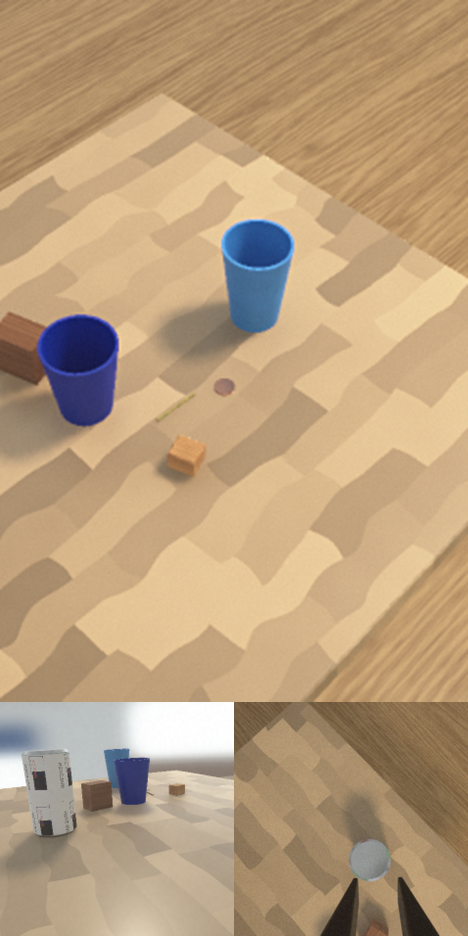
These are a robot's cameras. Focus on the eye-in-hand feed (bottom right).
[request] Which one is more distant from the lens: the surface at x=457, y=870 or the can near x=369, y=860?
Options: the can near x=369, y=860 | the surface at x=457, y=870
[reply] the surface at x=457, y=870
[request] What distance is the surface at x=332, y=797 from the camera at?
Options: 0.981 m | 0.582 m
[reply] 0.582 m
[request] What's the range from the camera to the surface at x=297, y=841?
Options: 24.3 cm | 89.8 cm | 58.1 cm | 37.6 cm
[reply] 58.1 cm
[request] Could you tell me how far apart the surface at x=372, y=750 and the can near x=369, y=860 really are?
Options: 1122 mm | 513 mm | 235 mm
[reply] 1122 mm
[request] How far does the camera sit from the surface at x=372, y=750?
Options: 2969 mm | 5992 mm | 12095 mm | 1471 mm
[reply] 1471 mm
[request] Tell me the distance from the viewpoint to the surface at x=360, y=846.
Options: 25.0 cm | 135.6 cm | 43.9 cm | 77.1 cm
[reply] 43.9 cm
